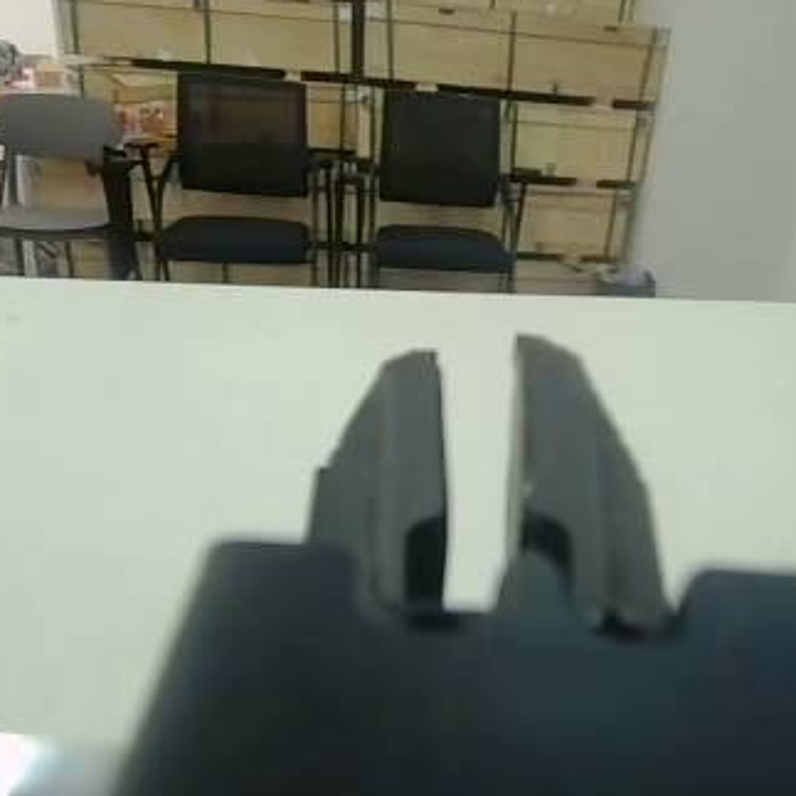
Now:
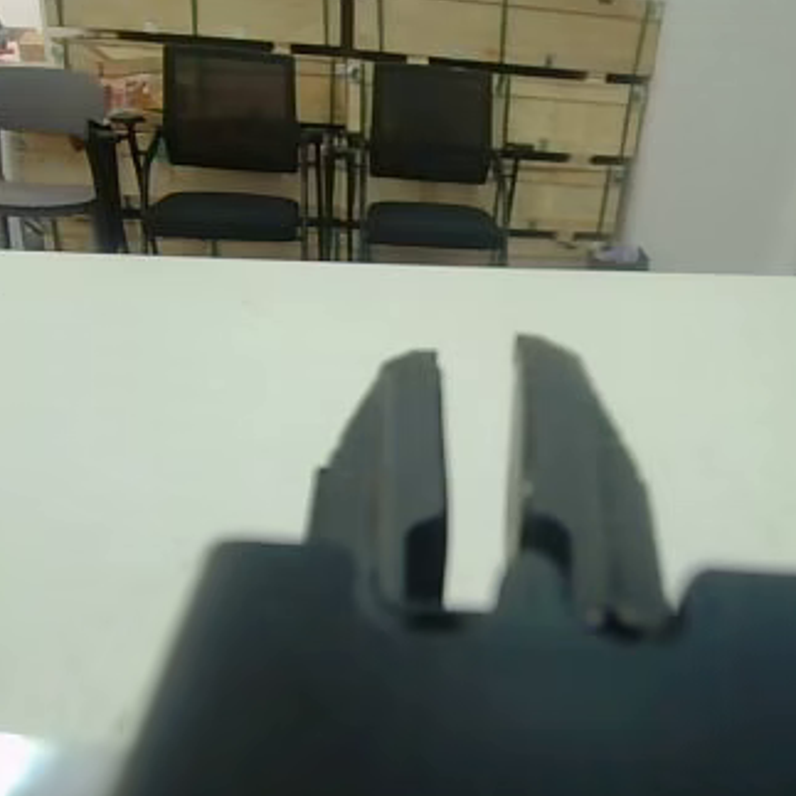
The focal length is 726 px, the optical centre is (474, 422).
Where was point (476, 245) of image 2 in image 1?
[484, 268]
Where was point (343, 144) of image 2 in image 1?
[353, 169]
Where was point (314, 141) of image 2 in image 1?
[324, 166]
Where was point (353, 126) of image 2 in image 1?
[363, 152]
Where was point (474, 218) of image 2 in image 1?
[482, 241]
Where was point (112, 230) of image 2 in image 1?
[124, 253]
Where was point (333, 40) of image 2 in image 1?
[344, 68]
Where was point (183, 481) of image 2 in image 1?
[198, 510]
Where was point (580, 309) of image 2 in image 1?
[585, 329]
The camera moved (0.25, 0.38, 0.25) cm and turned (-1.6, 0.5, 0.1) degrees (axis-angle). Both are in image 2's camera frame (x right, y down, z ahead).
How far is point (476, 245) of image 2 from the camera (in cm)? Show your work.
Match in image 1: (484, 268)
Lens distortion: small
Without the rotation = (484, 268) rotated by (1.6, -0.5, -0.1) degrees = (477, 247)
Parallax in y = 247 - 245 = 2 px, too small to triangulate
Depth by eye ≈ 224.0 cm
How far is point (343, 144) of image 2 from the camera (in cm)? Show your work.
Match in image 1: (353, 169)
Lens distortion: small
Without the rotation = (353, 169) rotated by (1.6, -0.5, -0.1) degrees = (345, 146)
Parallax in x = 345 - 343 = 2 px, too small to triangulate
Depth by eye ≈ 229.0 cm
